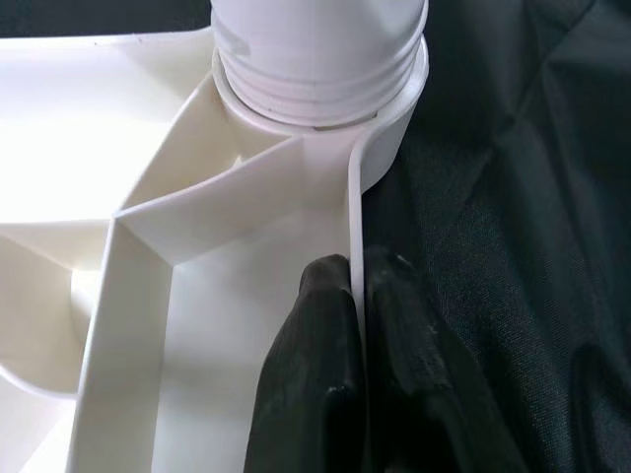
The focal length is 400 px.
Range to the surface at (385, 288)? 71 mm
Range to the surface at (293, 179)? 123 mm
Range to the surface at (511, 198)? 137 mm
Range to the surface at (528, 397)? 112 mm
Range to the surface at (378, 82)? 93 mm
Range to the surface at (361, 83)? 92 mm
